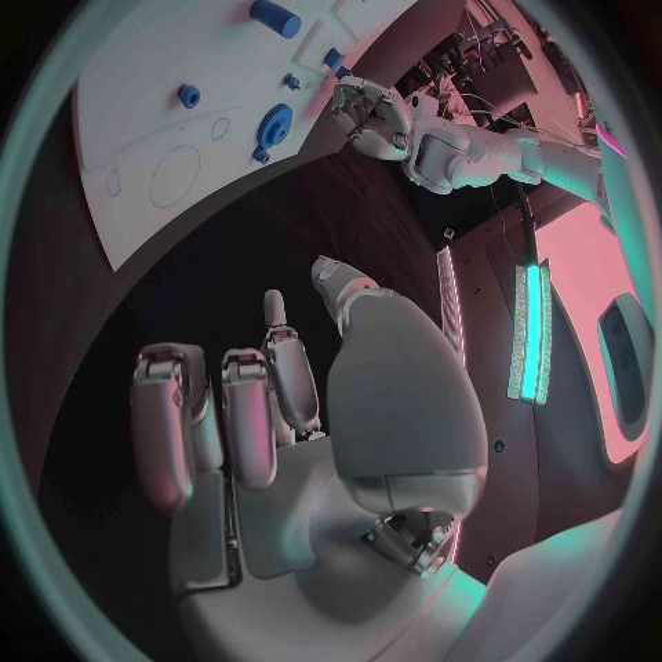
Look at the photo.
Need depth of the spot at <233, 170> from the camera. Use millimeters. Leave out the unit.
210
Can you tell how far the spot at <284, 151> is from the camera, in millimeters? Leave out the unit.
293
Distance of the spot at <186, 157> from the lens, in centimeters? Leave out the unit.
12.1
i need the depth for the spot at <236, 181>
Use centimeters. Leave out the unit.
24.6
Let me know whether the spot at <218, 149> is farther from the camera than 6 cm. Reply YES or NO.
YES
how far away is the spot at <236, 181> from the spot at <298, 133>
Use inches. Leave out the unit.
5.7
